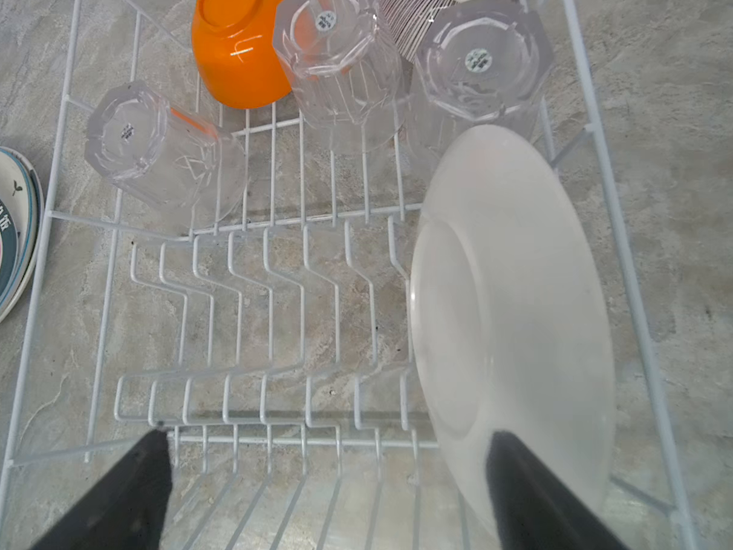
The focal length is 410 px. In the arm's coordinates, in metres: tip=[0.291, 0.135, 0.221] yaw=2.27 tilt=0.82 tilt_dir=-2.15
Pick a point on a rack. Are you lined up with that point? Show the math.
Rack: at (50, 215)
Where the gripper would land if it went straight down: (413, 390)
Gap right in the image ≈ -0.221 m
Gap up in the image ≈ 0.109 m
Image right, in the arm's axes = (cos(yaw), sin(yaw)) = (cos(2.27), sin(2.27)) = (-0.644, 0.765)
Image up, in the arm's axes = (-sin(yaw), cos(yaw)) = (-0.765, -0.644)
Move = gap right × image right + gap up × image up = -0.221 × (-0.644, 0.765) + 0.109 × (-0.765, -0.644) = (0.059, -0.239) m
Goal = tip + move = (0.291, 0.135) + (0.059, -0.239) = (0.350, -0.104) m
Distance to move = √(0.059² + (-0.239)²) = 0.246 m
Lined up (within 0.02 m)? 0.246 ≥ 0.02, so no
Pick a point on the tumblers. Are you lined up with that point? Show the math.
Tumblers: at (339, 54)
Where the gripper would land if it went straight down: (413, 390)
Gap right in the image ≈ -0.018 m
Gap up in the image ≈ 0.176 m
Image right, in the arm's axes = (cos(yaw), sin(yaw)) = (cos(2.27), sin(2.27)) = (-0.644, 0.765)
Image up, in the arm's axes = (-sin(yaw), cos(yaw)) = (-0.765, -0.644)
Move = gap right × image right + gap up × image up = -0.018 × (-0.644, 0.765) + 0.176 × (-0.765, -0.644) = (-0.123, -0.127) m
Goal = tip + move = (0.291, 0.135) + (-0.123, -0.127) = (0.168, 0.008) m
Distance to move = √((-0.123)² + (-0.127)²) = 0.177 m
Lined up (within 0.02 m)? 0.177 ≥ 0.02, so no
